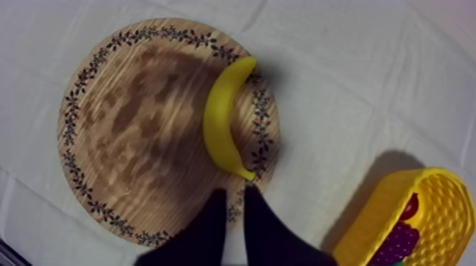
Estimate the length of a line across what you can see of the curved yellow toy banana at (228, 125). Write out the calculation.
True size ≈ 12.8 cm
Edges: (228, 172), (229, 65)
Size in the image = √((229 − 228)² + (172 − 65)²) = 107 px
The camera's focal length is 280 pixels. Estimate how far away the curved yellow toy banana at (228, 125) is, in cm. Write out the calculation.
Distance = focal length × true size ÷ size in the image = 280 × 12.8 ÷ 107 = 33.5 cm
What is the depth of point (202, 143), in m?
0.343
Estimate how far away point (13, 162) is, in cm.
32.1
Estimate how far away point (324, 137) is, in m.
0.361
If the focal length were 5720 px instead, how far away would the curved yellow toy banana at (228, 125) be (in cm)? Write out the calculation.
Distance = focal length × true size ÷ size in the image = 5720 × 12.8 ÷ 107 = 684.3 cm
